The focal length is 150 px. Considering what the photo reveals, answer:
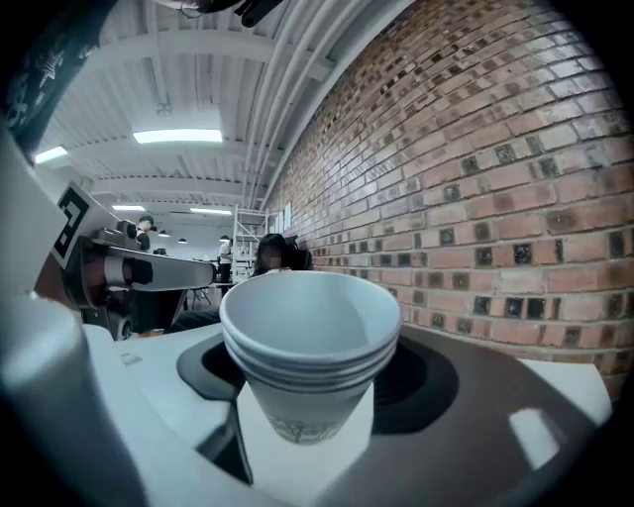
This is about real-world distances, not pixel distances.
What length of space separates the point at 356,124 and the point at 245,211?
2298 mm

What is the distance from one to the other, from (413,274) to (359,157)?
0.56 meters

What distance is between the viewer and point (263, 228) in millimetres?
3226

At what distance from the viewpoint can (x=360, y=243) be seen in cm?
62.7

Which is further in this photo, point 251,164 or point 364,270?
point 251,164

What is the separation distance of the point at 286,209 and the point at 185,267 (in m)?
1.59

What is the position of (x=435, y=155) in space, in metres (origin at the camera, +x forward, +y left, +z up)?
(0.328, -0.352, 0.276)

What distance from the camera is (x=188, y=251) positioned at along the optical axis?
3.86 meters

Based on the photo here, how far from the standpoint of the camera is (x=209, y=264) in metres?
0.13

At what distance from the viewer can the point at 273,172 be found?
2.60 meters

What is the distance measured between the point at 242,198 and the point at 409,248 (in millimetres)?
3805

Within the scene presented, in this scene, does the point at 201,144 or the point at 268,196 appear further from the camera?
the point at 268,196

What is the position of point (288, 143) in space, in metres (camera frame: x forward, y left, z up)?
(1.764, 0.362, 1.445)

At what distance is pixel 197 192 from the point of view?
279.0 centimetres

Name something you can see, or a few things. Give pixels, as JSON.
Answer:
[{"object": "cups", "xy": [309, 332]}]

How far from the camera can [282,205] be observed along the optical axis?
1798mm

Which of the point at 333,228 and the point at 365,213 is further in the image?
the point at 333,228

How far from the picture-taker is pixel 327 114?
0.88m
